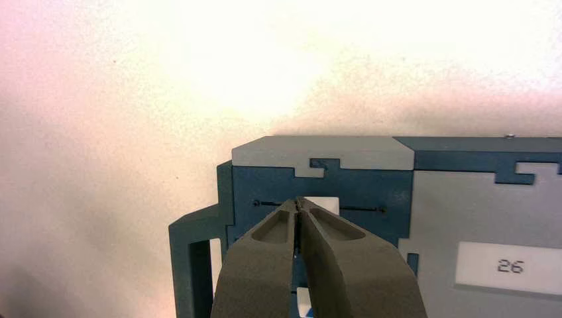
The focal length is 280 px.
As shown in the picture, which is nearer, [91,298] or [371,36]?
[371,36]

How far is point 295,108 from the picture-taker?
24.1 centimetres

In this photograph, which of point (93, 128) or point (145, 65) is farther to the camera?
point (93, 128)

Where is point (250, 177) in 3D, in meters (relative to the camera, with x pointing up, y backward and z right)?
(-0.012, -0.166, -0.017)

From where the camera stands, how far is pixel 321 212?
11.5cm

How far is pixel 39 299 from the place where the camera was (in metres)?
0.351

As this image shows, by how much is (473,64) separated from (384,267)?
20.2cm

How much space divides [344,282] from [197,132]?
0.730 ft

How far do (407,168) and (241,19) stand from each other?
0.183 metres

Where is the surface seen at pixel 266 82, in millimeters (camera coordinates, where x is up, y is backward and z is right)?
(65, -243, -12)

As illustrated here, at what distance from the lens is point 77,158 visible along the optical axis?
11.84 inches

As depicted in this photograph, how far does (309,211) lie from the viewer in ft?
0.380

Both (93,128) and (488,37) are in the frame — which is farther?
(93,128)

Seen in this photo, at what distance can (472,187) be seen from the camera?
5.56 inches

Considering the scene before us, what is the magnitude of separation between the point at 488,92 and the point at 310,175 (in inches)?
6.23

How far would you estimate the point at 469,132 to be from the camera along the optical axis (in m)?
0.215

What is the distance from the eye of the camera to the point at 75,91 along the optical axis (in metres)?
0.287
